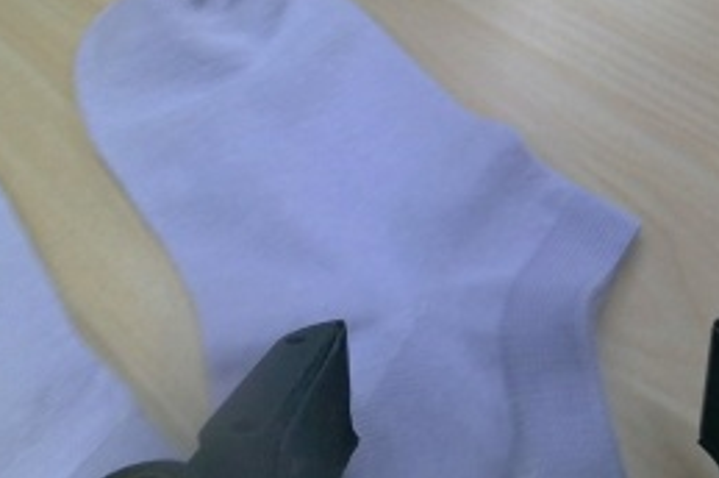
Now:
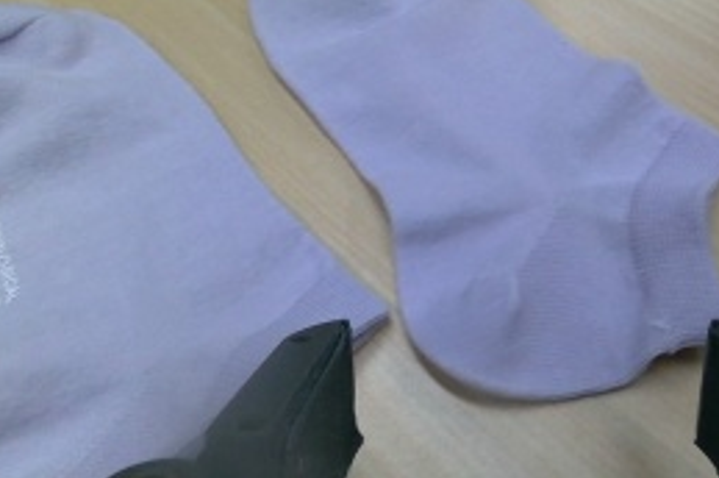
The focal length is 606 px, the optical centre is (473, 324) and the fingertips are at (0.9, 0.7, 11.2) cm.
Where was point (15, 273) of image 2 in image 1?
out of view
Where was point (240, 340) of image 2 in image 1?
out of view
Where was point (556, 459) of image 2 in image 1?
out of view
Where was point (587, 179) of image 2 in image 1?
[454, 276]
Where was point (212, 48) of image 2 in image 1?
[23, 124]
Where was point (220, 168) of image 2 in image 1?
[8, 283]
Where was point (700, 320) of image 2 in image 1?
[576, 475]
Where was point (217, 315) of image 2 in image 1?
out of view
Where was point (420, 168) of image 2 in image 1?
[252, 271]
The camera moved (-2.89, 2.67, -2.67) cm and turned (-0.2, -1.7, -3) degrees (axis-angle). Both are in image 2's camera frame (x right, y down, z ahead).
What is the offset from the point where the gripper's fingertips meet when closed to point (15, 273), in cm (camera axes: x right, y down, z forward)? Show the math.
In image 1: out of view, so can't triangulate
Estimated depth ≈ 14.1 cm
Right of the camera = (x − centre x) × depth ÷ focal length = (15 − 473) × 14.1 ÷ 606 = -10.7 cm
Down from the camera = (y − centre y) × depth ÷ focal length = (273 − 324) × 14.1 ÷ 606 = -1.2 cm
From the fingertips = (right, down, depth) − fingertips = (-10.7, -1.2, 14.1) − (0.9, 0.7, 11.2) = (-11.6, -1.9, 2.9) cm
Between the fingers? no
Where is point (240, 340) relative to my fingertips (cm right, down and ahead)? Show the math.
In image 1: out of view, so can't triangulate
Estimated depth ≈ 13.3 cm
Right of the camera = (x − centre x) × depth ÷ focal length = (240 − 473) × 13.3 ÷ 606 = -5.1 cm
Down from the camera = (y − centre y) × depth ÷ focal length = (340 − 324) × 13.3 ÷ 606 = 0.4 cm
From the fingertips = (right, down, depth) − fingertips = (-5.1, 0.4, 13.3) − (0.9, 0.7, 11.2) = (-6.0, -0.3, 2.1) cm
Between the fingers? no
